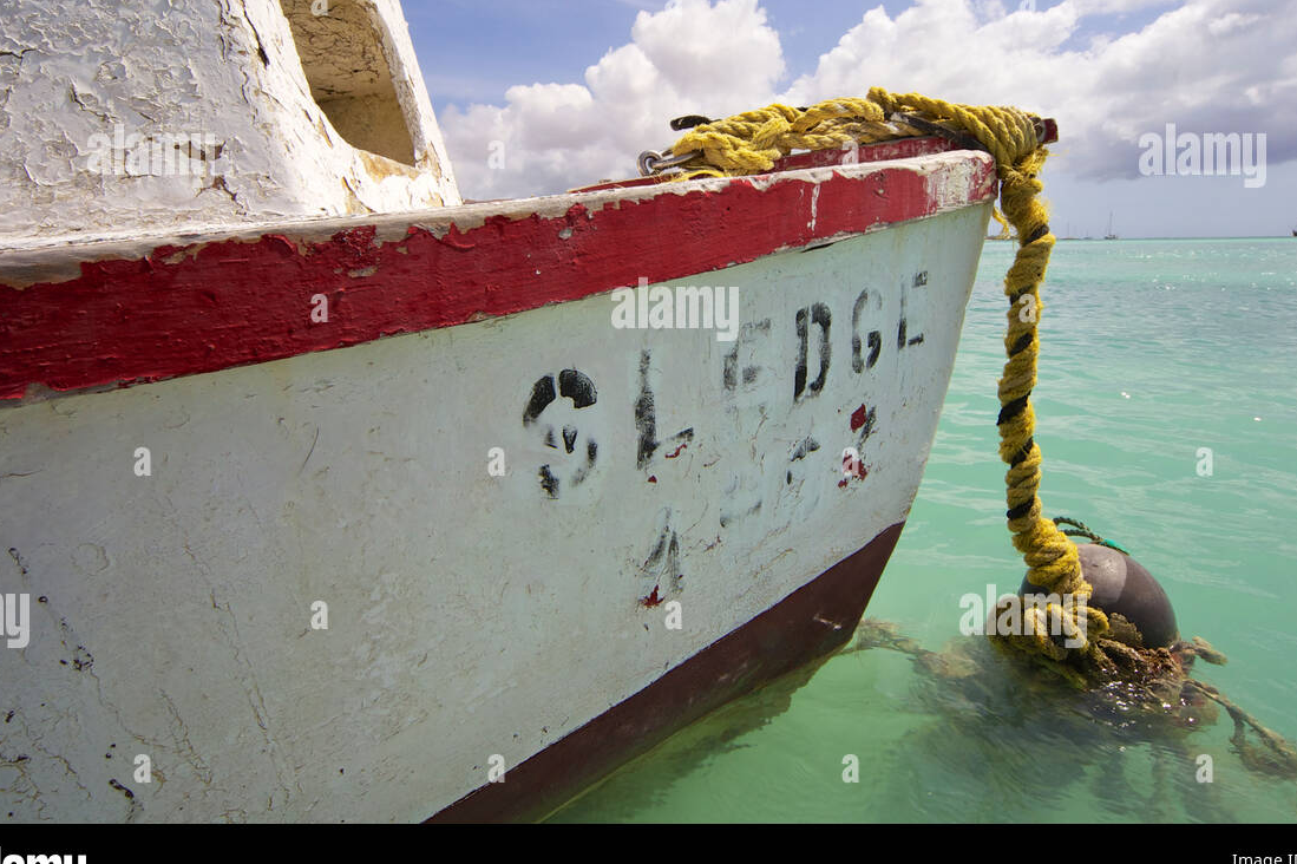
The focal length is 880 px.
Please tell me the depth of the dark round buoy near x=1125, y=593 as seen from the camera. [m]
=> around 1.75 metres
